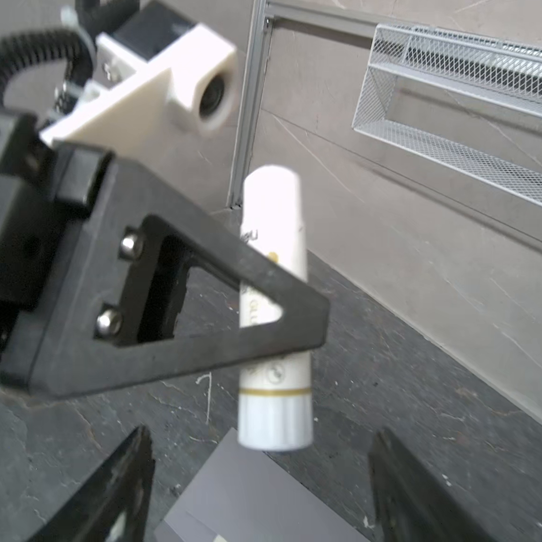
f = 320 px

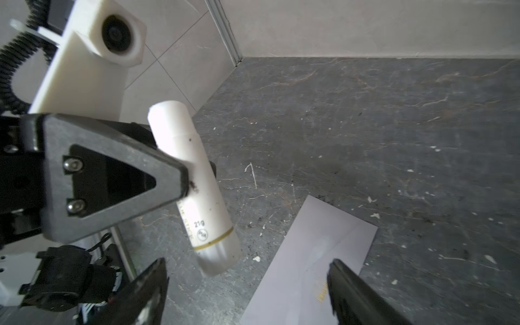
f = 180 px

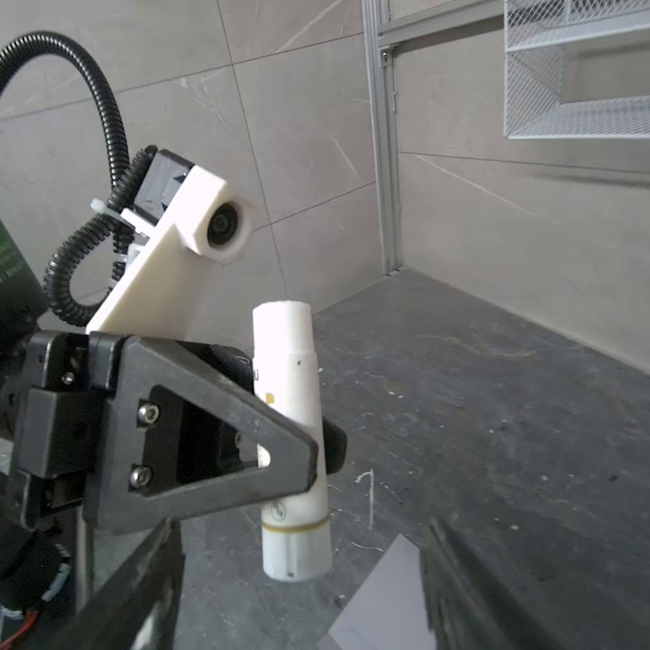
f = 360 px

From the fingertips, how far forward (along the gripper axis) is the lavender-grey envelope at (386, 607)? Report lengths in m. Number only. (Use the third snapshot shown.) 0.127
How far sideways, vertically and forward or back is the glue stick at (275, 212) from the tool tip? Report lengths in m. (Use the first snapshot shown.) right by 0.005, up by 0.050 and forward by 0.049
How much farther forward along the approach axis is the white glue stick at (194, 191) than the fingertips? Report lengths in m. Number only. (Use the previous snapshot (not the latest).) 0.019
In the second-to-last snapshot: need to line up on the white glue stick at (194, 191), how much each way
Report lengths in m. left by 0.028 and up by 0.031
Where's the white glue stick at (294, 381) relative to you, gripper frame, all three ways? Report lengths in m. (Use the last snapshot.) left by 0.002, up by 0.012 and forward by 0.046
